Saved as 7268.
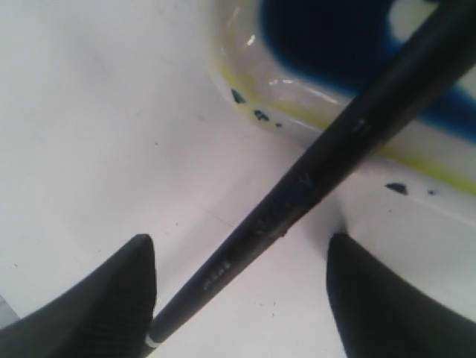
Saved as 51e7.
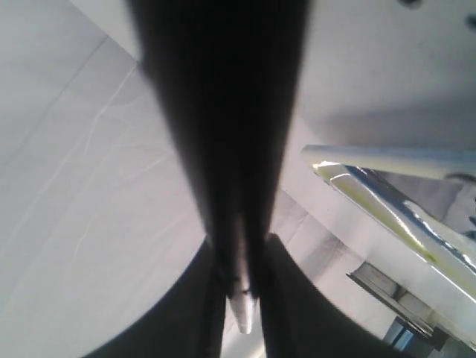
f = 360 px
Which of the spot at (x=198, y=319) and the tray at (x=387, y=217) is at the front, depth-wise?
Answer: The spot at (x=198, y=319).
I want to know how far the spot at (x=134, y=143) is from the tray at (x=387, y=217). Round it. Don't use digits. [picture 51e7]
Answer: Forty-three centimetres.
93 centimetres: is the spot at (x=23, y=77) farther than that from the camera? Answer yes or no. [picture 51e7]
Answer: No.
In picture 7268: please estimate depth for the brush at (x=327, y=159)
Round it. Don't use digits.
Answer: Nine centimetres.
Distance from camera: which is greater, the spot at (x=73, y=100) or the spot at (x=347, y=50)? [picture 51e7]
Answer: The spot at (x=73, y=100).
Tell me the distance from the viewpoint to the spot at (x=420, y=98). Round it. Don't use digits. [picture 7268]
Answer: Eight centimetres.
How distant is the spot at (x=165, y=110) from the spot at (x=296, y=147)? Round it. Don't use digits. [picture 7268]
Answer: Five centimetres.
